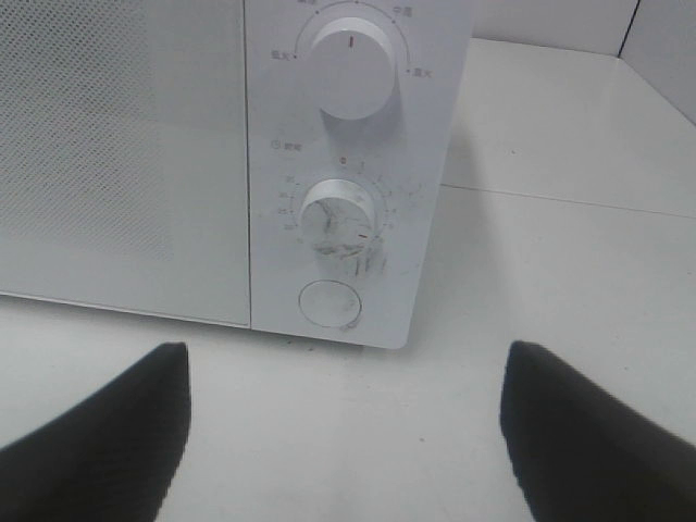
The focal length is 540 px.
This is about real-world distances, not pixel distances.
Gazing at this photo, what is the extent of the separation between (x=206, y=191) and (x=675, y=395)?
30.9 cm

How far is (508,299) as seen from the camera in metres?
0.403

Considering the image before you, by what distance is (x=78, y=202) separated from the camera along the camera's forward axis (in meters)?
0.290

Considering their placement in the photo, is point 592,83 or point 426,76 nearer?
point 426,76

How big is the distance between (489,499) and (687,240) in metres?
0.357

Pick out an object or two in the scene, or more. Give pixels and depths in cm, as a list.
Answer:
- top knob [350,67]: 21.7 cm

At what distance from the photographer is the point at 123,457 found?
86 mm

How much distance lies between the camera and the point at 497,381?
0.336 metres

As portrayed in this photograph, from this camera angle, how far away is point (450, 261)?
0.436 m

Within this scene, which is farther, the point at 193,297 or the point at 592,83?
the point at 592,83

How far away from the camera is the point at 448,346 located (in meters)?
0.357

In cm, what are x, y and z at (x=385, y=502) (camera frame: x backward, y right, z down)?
(-26.3, 1.8, 12.7)

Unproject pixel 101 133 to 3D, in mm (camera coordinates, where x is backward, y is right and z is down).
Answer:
(-265, -119, -52)

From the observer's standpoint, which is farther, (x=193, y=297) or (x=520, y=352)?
(x=193, y=297)

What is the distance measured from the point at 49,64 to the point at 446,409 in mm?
269

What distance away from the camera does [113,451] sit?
0.083 m

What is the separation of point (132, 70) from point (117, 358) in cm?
16.9

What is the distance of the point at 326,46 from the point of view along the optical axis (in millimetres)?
214
